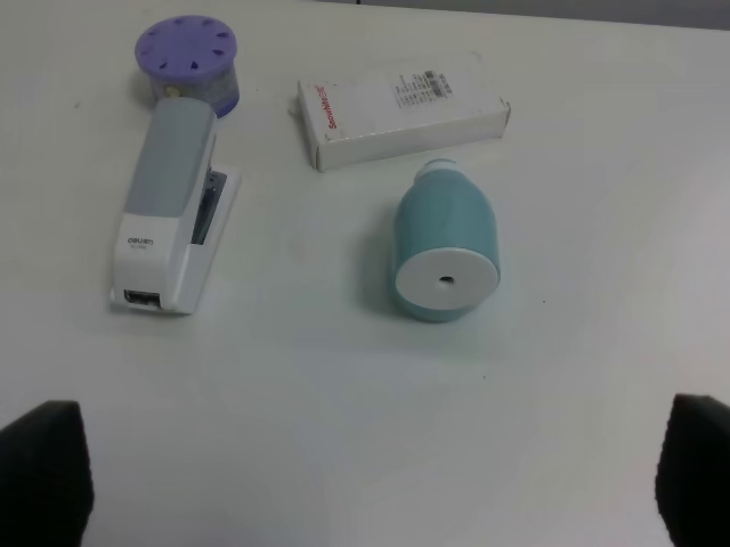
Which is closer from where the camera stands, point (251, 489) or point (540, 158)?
point (251, 489)

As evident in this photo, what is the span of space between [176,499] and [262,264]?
16.3cm

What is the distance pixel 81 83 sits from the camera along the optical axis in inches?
22.90

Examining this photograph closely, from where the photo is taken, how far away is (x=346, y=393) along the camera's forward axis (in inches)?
16.10

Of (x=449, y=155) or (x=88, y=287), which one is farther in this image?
(x=449, y=155)

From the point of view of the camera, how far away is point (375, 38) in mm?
622

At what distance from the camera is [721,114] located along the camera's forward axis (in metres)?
0.55

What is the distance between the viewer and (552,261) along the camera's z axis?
467mm

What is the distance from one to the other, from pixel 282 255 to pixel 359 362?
0.10 metres

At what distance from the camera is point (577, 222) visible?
1.600 feet

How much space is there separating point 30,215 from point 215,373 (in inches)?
7.66

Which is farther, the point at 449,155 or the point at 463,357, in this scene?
the point at 449,155

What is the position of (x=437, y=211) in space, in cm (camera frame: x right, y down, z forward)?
(4.2, -3.7, 38.2)

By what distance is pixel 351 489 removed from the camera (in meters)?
0.38

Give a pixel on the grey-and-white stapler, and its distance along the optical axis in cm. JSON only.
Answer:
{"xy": [171, 222], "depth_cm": 40.9}

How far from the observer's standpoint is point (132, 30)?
2.061 feet

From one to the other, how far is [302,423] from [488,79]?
0.30m

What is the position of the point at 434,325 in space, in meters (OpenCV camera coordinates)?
(0.045, 0.030, 0.437)
